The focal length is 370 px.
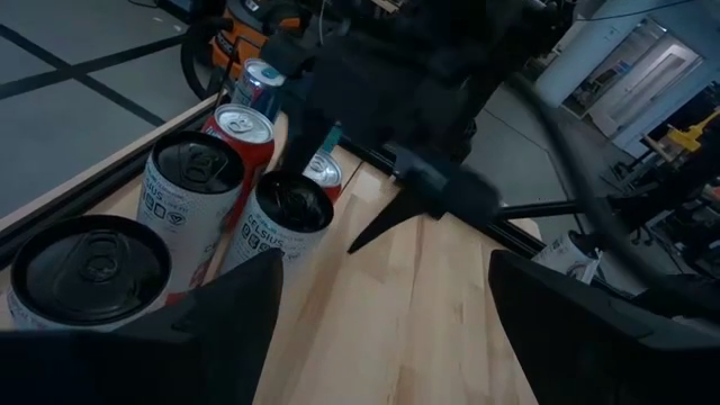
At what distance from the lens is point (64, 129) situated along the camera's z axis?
1440 mm

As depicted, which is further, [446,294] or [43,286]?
[446,294]

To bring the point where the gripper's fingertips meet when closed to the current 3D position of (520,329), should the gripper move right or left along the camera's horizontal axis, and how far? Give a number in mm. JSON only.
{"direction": "right", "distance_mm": 30}

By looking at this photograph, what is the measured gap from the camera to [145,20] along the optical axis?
232.2cm

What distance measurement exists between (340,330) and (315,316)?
0.111 ft

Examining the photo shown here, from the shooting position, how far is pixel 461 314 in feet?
1.829

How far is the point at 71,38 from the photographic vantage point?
1.847 metres

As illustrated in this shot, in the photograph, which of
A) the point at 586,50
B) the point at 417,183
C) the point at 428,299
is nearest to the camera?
the point at 417,183

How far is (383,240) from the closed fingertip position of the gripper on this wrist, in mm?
477

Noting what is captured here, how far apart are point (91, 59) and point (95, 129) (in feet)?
1.868

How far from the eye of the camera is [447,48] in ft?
0.651

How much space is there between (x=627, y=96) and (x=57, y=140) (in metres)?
6.434

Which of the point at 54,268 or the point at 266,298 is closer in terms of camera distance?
the point at 266,298

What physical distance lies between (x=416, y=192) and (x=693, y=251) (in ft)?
18.024

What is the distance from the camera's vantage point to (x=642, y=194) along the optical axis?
64.6 centimetres

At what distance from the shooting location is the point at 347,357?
0.411m

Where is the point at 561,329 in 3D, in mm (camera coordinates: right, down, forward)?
(43, 26, 77)

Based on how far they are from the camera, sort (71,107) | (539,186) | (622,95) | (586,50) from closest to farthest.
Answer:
(71,107) → (539,186) → (586,50) → (622,95)

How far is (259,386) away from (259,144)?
0.742 feet

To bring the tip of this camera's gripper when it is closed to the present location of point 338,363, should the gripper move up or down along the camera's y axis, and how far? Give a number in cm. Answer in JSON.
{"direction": "down", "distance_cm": 15.4}

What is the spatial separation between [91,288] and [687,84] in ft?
21.758

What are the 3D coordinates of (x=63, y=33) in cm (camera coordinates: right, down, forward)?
(-153.3, -88.9, 185.0)

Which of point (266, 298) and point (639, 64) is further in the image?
point (639, 64)

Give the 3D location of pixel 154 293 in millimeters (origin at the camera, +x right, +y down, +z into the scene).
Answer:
(-90, 38, 157)

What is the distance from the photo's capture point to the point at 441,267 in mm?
613

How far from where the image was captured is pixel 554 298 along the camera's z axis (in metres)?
0.079

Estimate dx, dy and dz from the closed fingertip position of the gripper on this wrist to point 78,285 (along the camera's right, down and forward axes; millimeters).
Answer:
(-124, 13, 35)
